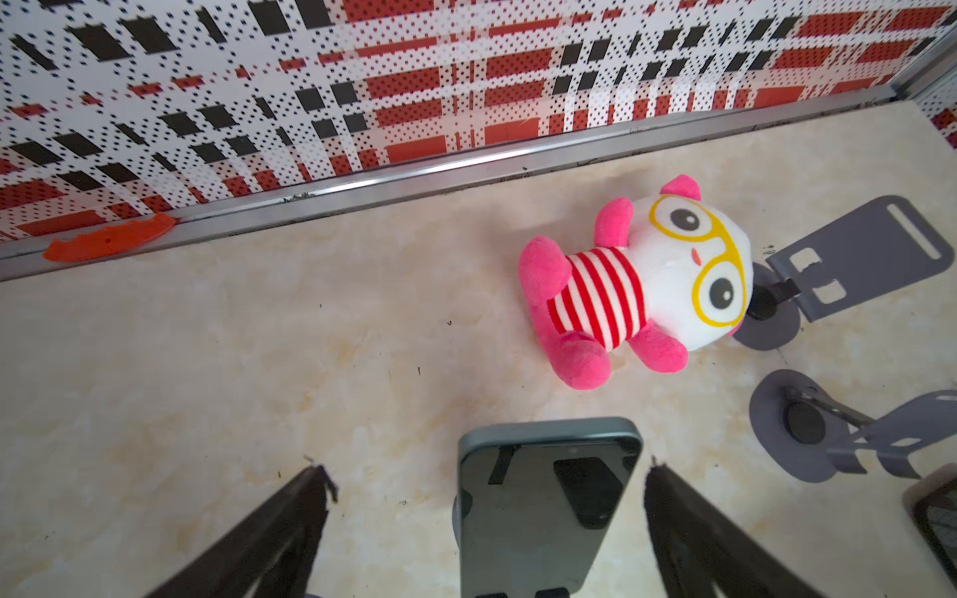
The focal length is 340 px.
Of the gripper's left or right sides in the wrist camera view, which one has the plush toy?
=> Right
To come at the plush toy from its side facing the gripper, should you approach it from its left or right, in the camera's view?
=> Left
